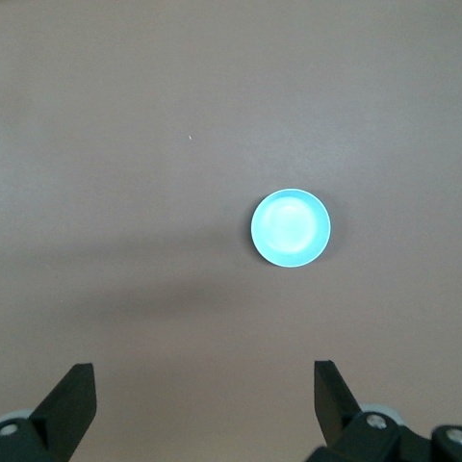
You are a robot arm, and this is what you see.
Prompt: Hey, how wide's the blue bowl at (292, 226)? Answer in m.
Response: 0.124 m

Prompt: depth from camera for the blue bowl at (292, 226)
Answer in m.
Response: 0.595 m

